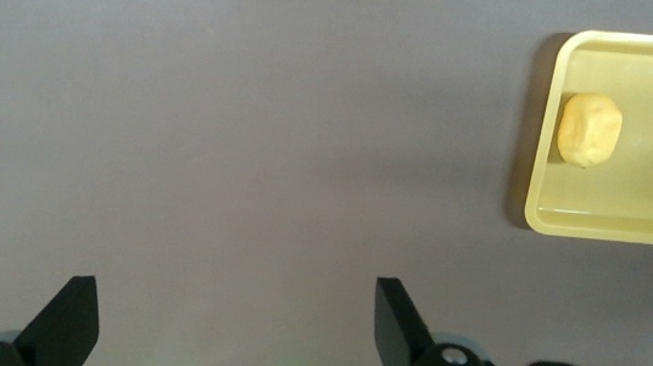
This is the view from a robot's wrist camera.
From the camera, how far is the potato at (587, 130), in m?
0.552 meters
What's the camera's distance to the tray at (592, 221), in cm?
61.1 centimeters
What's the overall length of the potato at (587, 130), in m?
0.089 meters
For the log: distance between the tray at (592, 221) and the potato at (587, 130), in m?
0.141 meters
